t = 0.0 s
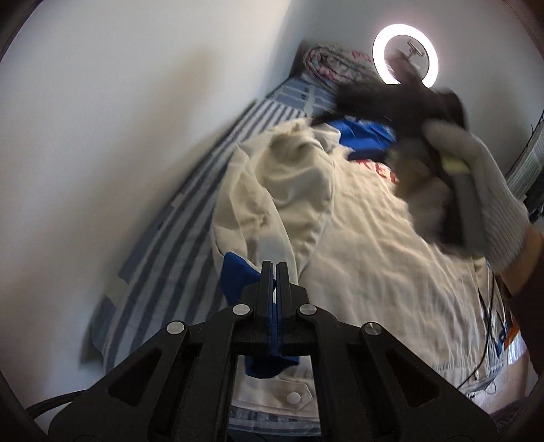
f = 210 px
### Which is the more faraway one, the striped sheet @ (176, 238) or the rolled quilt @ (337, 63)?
The rolled quilt

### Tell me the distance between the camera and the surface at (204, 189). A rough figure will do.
About 29 centimetres

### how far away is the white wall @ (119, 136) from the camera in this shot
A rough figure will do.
About 16 centimetres

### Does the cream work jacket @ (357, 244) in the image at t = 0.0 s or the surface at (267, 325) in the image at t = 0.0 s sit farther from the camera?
The cream work jacket @ (357, 244) in the image at t = 0.0 s

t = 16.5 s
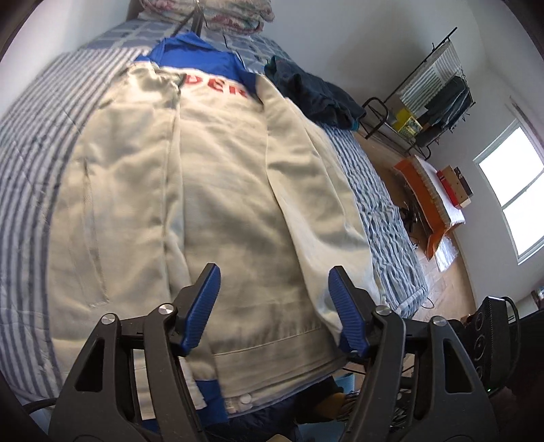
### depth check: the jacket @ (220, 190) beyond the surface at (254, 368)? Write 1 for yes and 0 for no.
1

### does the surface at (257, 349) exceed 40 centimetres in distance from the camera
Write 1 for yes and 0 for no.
0

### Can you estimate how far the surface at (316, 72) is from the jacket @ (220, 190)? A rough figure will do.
About 195 centimetres

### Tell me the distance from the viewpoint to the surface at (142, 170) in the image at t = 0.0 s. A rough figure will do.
About 22 centimetres

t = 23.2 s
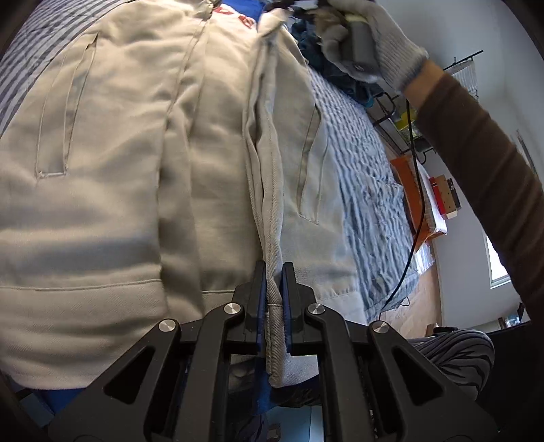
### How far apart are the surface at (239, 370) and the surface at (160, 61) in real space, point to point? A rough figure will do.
About 24 centimetres

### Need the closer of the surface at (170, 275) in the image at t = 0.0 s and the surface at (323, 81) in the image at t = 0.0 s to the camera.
The surface at (170, 275) in the image at t = 0.0 s

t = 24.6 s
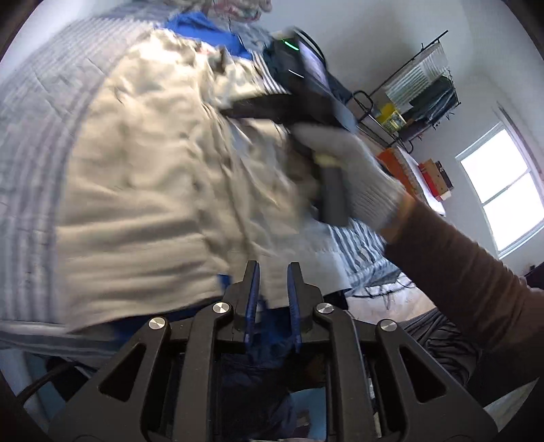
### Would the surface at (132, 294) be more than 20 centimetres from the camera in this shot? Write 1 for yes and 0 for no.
0

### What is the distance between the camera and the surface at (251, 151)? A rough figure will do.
About 25 centimetres

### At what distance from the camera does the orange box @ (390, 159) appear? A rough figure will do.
About 167 centimetres

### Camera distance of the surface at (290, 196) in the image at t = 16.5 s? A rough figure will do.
About 30 centimetres

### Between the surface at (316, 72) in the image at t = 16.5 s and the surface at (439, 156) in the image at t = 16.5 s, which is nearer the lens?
The surface at (316, 72) in the image at t = 16.5 s

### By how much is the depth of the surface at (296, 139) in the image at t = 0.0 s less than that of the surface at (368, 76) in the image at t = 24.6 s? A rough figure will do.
140 centimetres

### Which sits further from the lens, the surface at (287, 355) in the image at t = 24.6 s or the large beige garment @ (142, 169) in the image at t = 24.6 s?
The surface at (287, 355) in the image at t = 24.6 s

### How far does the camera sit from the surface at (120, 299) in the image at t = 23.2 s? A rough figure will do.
About 7 centimetres

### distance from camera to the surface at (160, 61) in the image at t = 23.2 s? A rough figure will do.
About 12 centimetres

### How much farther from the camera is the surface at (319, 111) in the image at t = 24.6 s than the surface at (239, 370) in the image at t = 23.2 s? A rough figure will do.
6 centimetres

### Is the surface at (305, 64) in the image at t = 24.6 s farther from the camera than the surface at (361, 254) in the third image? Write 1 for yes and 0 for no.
0

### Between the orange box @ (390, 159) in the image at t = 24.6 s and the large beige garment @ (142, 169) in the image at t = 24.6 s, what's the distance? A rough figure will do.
About 201 centimetres

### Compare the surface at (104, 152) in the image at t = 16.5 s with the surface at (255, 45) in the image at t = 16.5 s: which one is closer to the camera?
The surface at (104, 152) in the image at t = 16.5 s

